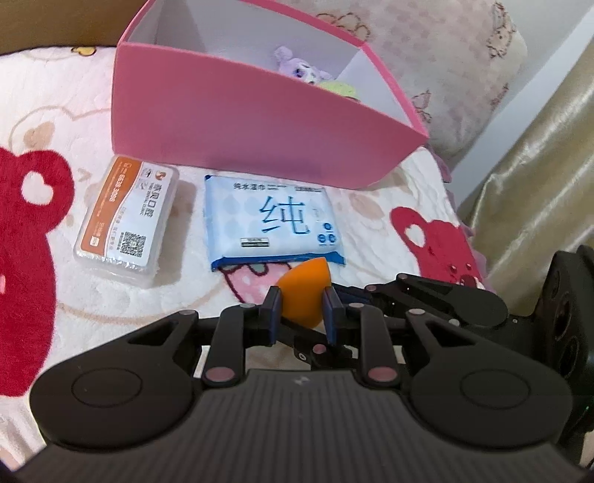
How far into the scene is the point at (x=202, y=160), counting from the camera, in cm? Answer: 23 cm.
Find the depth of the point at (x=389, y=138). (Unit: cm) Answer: 25 cm.
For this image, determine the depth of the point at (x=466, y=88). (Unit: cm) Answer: 43 cm.
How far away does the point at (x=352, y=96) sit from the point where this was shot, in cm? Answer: 29 cm.
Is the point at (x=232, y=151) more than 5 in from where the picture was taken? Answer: Yes.
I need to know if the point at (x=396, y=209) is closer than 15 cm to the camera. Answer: No.
